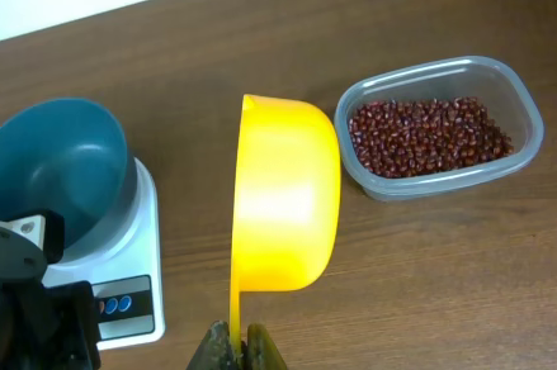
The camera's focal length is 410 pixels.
Prompt: How deep is the red-brown beans at (x=430, y=136) relative to the fingertips, in the gripper's pointing direction (cm)? Just the number.
Response: 29.9

Prompt: Point to a yellow scoop.
Response: (x=283, y=199)

Prompt: Do you see a white scale anywhere? Answer yes or no.
Response: yes

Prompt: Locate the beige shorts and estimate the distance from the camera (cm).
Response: beige shorts not visible

Prompt: Give the pixel coordinates of the teal-blue bowl.
Response: (x=42, y=166)

